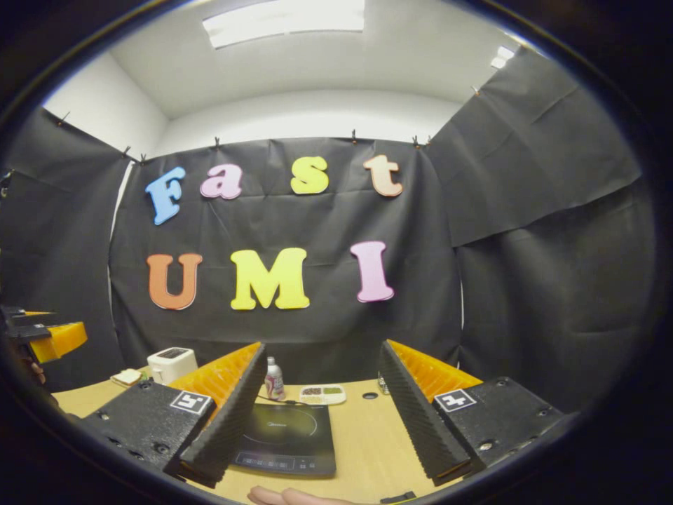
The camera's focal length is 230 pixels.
Give a pixel on a small snack tray, and its distance along the optical axis in cm.

(x=322, y=394), 65.5 cm

What's the distance from my viewpoint to the spot at (x=359, y=362)?

90.2 cm.

Find a bottle and give the pixel.

(x=273, y=379)

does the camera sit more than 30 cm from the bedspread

Not found.

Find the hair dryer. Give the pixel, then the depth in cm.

Not in frame.

